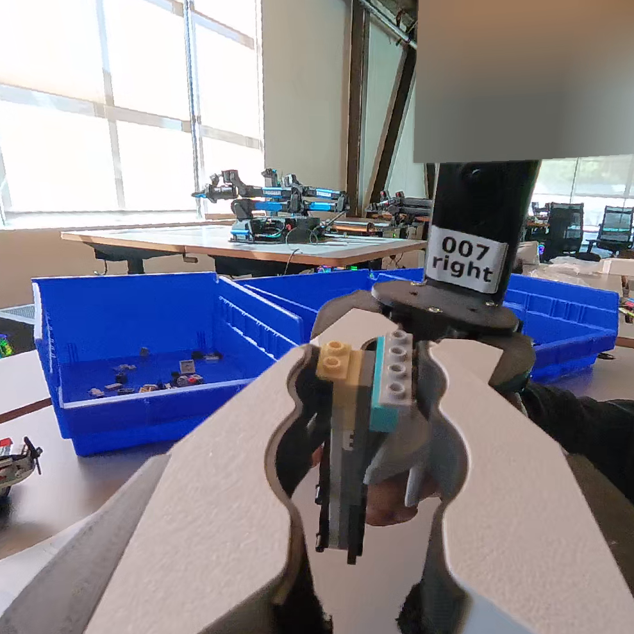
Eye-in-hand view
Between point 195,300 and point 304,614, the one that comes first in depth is point 304,614.
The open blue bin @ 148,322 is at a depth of 69 cm.
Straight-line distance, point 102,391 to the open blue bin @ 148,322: 15 cm.
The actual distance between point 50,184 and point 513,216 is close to 337 cm.
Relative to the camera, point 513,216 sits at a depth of 24 cm.
